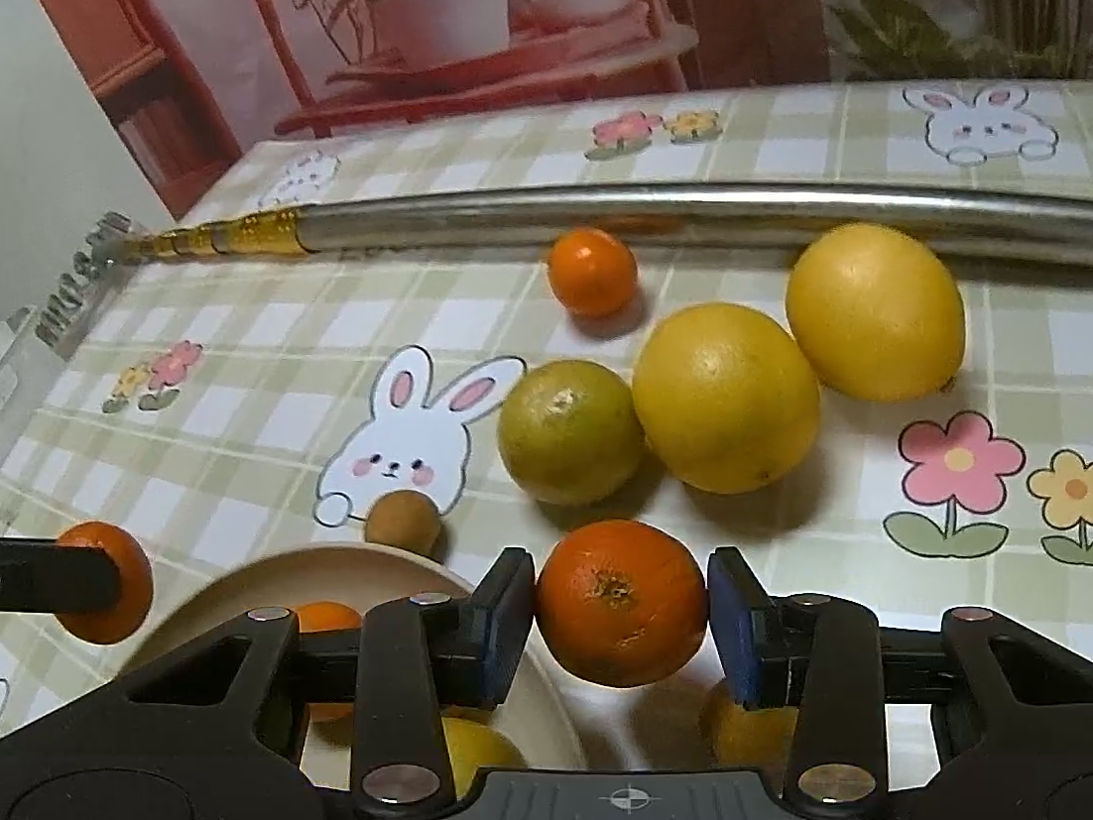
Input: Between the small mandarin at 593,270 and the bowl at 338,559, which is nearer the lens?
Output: bowl
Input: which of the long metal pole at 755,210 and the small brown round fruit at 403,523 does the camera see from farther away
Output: long metal pole
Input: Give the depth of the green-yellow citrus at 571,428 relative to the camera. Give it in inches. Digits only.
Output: 9.8
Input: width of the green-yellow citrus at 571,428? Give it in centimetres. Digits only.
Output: 4.9
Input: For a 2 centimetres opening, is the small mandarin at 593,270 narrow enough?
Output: no
